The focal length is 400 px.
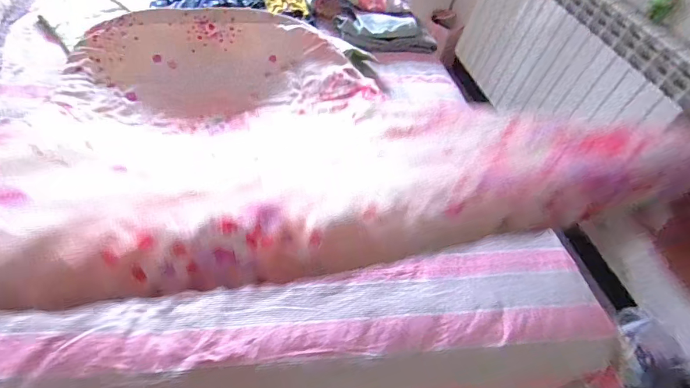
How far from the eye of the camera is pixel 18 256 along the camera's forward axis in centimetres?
20.6

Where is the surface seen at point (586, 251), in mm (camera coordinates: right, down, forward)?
(916, 219, 1644)

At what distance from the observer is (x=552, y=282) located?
1.004m

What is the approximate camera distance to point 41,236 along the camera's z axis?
0.714 feet

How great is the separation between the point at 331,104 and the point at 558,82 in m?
1.532

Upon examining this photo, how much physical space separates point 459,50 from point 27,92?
234.6cm

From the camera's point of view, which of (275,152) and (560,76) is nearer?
(275,152)

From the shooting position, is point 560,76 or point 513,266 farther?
point 560,76

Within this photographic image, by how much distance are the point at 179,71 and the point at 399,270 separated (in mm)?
662

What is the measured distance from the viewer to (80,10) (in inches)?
58.14

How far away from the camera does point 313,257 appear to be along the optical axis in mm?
263

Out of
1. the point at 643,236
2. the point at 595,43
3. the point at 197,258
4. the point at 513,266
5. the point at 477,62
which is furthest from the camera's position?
the point at 477,62

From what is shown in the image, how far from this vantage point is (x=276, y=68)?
91.3cm

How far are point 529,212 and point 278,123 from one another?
0.543 metres

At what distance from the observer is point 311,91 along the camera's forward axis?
0.849 m

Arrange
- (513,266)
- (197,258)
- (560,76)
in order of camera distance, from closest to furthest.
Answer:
(197,258)
(513,266)
(560,76)

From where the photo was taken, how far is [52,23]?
54.16 inches

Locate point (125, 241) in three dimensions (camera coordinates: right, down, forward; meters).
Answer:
(-0.132, 0.029, 0.231)

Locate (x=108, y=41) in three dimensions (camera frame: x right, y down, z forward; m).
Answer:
(-0.503, -0.323, 0.810)

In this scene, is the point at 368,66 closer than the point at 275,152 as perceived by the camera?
No

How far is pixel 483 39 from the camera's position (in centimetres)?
241.7

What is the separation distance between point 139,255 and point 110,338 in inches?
25.48

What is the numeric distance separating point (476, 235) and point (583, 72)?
5.835 ft
